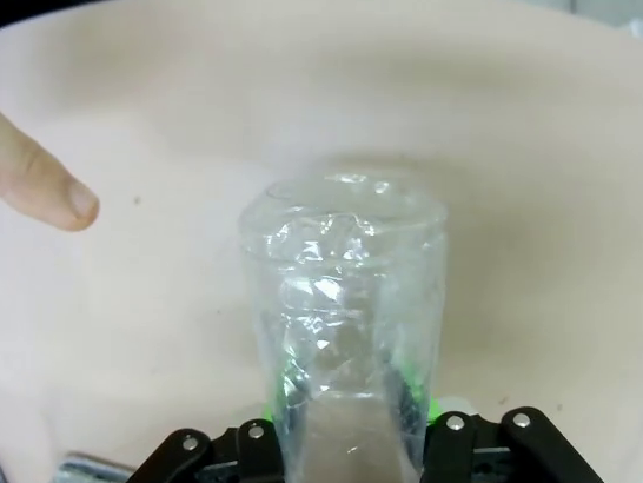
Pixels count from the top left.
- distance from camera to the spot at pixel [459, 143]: 0.160 meters.
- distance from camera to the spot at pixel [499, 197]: 0.163 meters.
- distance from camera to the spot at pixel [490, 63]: 0.152 meters.
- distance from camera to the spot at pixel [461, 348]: 0.179 meters.
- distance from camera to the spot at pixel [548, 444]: 0.088 meters.
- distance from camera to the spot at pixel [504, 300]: 0.172 meters.
